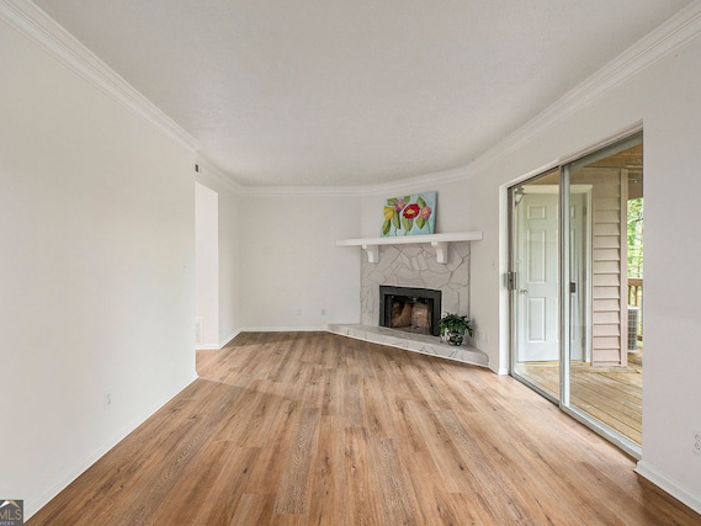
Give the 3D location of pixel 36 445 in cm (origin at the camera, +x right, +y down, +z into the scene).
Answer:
(-157, 91, 191)

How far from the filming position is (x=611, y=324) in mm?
2881

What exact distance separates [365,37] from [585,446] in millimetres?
2920

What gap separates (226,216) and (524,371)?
14.4 ft

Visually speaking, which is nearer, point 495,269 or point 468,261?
point 495,269

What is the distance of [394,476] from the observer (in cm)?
228

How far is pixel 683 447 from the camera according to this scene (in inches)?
81.9

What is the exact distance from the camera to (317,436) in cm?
278

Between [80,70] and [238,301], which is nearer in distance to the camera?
[80,70]

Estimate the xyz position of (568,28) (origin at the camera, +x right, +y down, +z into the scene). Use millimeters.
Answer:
(1128, -1214, 2071)

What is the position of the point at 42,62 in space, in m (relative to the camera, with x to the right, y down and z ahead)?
(-1.57, -1.02, 1.95)

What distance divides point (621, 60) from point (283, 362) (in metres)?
4.18

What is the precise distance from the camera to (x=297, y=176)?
5779 mm

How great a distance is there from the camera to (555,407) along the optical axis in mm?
3415

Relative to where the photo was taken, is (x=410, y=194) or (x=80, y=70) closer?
(x=80, y=70)

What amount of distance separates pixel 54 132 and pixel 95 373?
4.69 ft

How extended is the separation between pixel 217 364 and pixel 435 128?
357 cm

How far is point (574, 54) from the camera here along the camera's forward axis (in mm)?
2344

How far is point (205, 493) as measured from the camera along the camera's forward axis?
2.09 m

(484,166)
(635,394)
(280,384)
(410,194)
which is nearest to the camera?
(635,394)

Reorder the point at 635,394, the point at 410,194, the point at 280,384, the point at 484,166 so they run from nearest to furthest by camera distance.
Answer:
the point at 635,394
the point at 280,384
the point at 484,166
the point at 410,194

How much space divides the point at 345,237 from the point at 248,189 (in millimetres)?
1838

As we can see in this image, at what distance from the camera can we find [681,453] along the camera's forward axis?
208 centimetres
